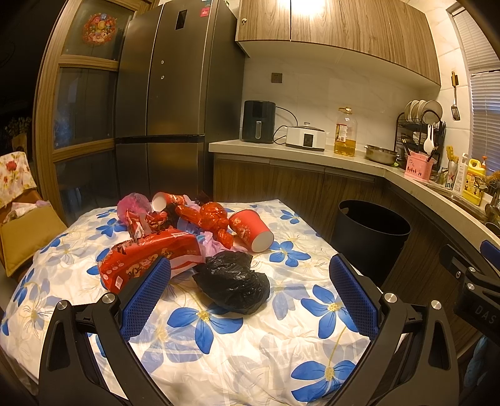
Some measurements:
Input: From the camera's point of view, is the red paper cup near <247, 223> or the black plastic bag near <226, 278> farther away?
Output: The red paper cup.
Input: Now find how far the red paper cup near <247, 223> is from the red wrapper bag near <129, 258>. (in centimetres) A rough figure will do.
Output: 24 centimetres.
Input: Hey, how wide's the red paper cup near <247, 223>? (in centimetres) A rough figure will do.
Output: 6 centimetres.
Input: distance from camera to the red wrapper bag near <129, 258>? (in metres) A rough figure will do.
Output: 0.20 metres.
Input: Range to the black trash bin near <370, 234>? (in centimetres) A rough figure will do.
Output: 36 centimetres.
